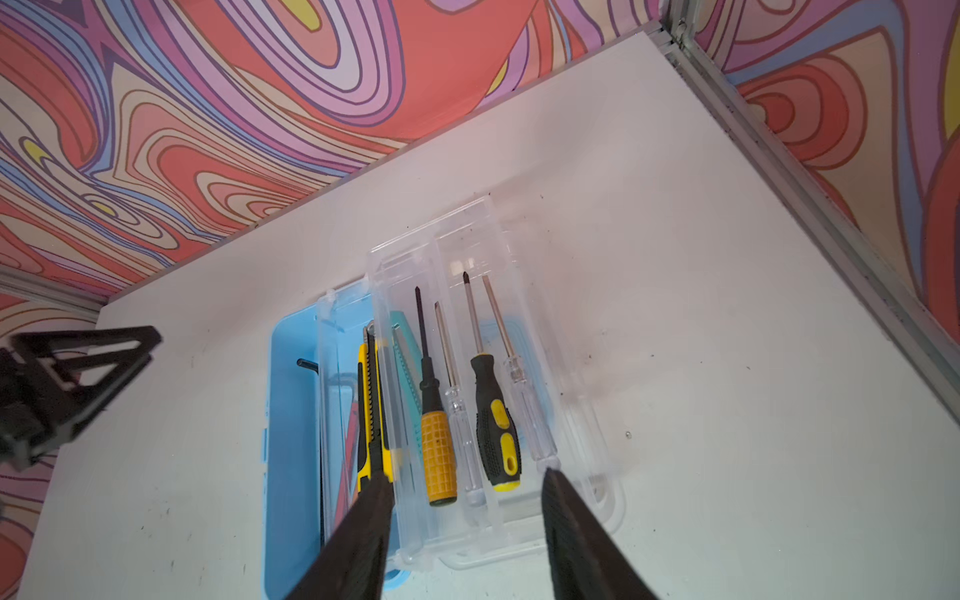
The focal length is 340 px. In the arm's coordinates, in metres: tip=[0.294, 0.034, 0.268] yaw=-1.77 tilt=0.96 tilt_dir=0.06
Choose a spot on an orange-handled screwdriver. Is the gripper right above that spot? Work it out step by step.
Orange-handled screwdriver: pixel (439, 457)
Going straight down, the gripper lands at: (554, 474)
Error right in the picture ~ -0.064 m
Error up in the picture ~ 0.013 m
Picture right, in the arm's axes = (cos(yaw), sin(yaw)) = (cos(-1.77), sin(-1.77)) = (-0.198, -0.980)
Picture up, in the arm's axes = (-sin(yaw), cos(yaw)) = (0.980, -0.198)
Move = error right * picture right + error up * picture up = -0.064 * (-0.198, -0.980) + 0.013 * (0.980, -0.198) = (0.025, 0.060) m
New position = tip + move = (0.294, 0.034) + (0.025, 0.060) = (0.319, 0.094) m
Length of the move = sqrt(0.025**2 + 0.060**2) = 0.065 m
Lined up (within 0.02 m)? 0.065 >= 0.02, so no
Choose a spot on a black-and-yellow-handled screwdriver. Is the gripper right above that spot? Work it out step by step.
Black-and-yellow-handled screwdriver: pixel (494, 431)
Going straight down, the gripper lands at: (554, 474)
Error right in the picture ~ -0.021 m
Error up in the picture ~ 0.025 m
Picture right, in the arm's axes = (cos(yaw), sin(yaw)) = (cos(-1.77), sin(-1.77)) = (-0.198, -0.980)
Picture up, in the arm's axes = (-sin(yaw), cos(yaw)) = (0.980, -0.198)
Move = error right * picture right + error up * picture up = -0.021 * (-0.198, -0.980) + 0.025 * (0.980, -0.198) = (0.029, 0.016) m
New position = tip + move = (0.294, 0.034) + (0.029, 0.016) = (0.323, 0.050) m
Length of the move = sqrt(0.029**2 + 0.016**2) = 0.033 m
Lined up (within 0.02 m)? 0.033 >= 0.02, so no
